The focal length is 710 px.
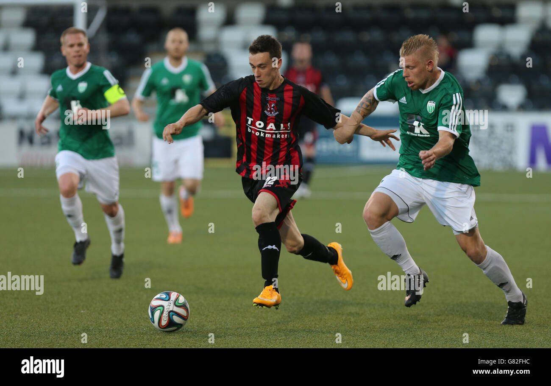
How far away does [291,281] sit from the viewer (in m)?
6.53

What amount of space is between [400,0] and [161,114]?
18337mm

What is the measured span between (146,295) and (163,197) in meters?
3.11

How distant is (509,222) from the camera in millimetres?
10070

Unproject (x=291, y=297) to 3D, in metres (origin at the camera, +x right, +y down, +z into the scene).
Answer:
(0.13, 0.86, 5.84)

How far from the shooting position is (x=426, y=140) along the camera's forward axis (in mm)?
5062

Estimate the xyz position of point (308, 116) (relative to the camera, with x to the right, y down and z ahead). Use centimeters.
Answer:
(25, -58, 535)

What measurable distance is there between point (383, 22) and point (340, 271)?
18.9 metres

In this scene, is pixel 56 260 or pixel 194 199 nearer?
pixel 56 260

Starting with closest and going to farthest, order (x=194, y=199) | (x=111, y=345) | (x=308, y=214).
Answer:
(x=111, y=345) → (x=308, y=214) → (x=194, y=199)

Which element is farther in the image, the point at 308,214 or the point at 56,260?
the point at 308,214

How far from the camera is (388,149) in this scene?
18547mm

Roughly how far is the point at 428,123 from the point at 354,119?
545 mm

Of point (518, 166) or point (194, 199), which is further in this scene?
point (518, 166)

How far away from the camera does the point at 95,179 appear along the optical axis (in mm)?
6645

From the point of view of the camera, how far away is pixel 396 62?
70.5 feet

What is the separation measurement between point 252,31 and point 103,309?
19.2m

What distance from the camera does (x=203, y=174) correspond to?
691 inches

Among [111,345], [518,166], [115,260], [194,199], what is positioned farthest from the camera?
[518,166]

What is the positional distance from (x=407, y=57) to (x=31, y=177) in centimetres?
1336

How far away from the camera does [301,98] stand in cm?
525

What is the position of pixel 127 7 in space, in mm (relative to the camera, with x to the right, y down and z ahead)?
(-5111, -6402, 24500)

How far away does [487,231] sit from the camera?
365 inches
